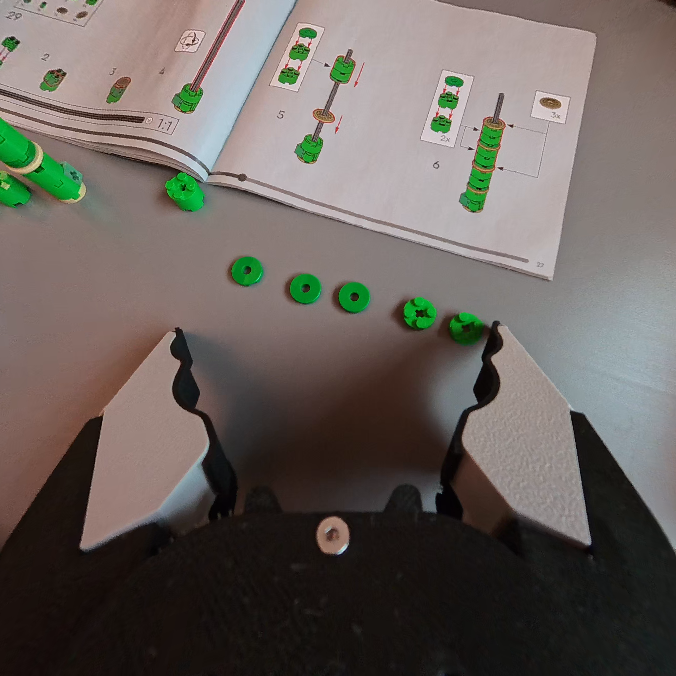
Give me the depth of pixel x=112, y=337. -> It's 14.3 centimetres away.
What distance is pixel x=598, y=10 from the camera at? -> I'd say 18.6 centimetres.
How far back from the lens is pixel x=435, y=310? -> I'd say 14.0 centimetres.
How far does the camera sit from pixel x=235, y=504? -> Estimated at 12.6 centimetres.
